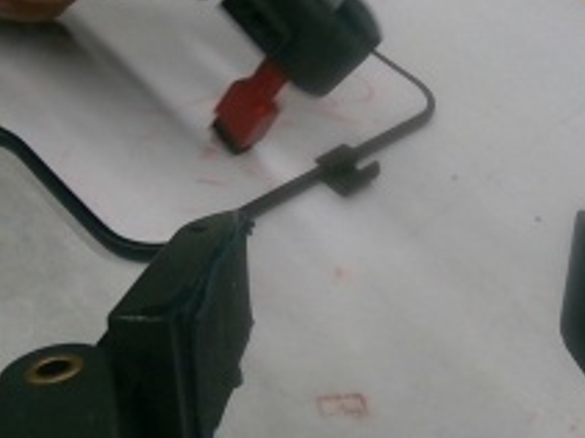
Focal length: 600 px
Going straight from the surface at (153, 87) to the surface at (539, 92) covers 18.8cm.
From where the picture was taken, the surface at (153, 87) is about 23.7cm away.
The surface at (9, 176) is at a depth of 19.9cm.
From the camera's viewpoint, the farther of the surface at (156, 48) and the surface at (539, 92) is the surface at (539, 92).
Comparing how far the surface at (467, 159) and the surface at (256, 42) are from the camera, the farther is the surface at (467, 159).
The surface at (225, 117) sits 20.9cm from the camera.
The distance separating the surface at (256, 42) and the surface at (225, 117) is roughly 4.0cm.
